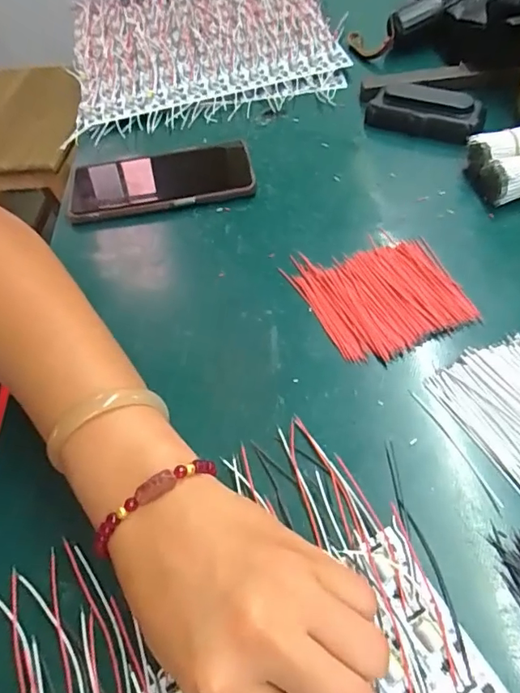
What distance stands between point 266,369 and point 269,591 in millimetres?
167

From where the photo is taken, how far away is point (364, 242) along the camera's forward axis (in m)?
0.38

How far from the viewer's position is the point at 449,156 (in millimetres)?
433

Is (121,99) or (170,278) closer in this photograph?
(170,278)

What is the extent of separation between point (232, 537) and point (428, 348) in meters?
0.19

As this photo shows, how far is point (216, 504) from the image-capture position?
0.22 metres

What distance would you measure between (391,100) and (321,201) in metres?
0.13

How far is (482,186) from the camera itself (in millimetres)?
394

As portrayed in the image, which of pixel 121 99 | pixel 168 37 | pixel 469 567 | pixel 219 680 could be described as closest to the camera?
pixel 219 680

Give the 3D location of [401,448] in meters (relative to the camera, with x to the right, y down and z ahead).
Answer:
(0.084, 0.060, 0.291)

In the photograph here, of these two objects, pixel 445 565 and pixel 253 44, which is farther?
pixel 253 44

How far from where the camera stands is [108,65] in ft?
1.83

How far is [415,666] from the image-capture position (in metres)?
0.23

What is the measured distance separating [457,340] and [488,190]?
0.473 ft

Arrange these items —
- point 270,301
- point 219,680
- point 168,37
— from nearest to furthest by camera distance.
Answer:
point 219,680, point 270,301, point 168,37

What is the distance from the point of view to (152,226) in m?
0.42

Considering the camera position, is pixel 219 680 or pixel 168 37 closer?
pixel 219 680

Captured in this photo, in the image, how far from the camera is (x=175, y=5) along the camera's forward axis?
0.61 meters

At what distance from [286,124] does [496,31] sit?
0.21m

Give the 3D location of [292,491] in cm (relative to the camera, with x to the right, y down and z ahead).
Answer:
(1.9, 8.3, 28.8)

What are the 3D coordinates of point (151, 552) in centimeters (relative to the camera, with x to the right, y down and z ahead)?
(-4.4, 8.4, 20.7)

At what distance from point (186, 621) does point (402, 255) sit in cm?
28.0

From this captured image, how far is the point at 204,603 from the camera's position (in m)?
0.19
